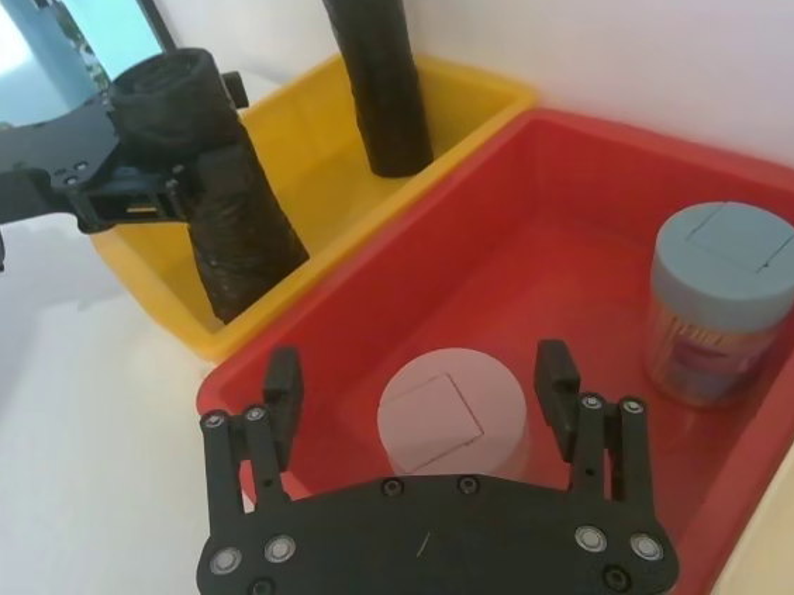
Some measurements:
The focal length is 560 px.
In real life, the grey-lidded jar near <721, 286> is about 8.7 cm long.
Looking through the camera, the pale round jar near <451, 412> is about 17.8 cm away.
From where the picture was taken, the grey-lidded jar near <721, 286> is about 18.9 cm away.
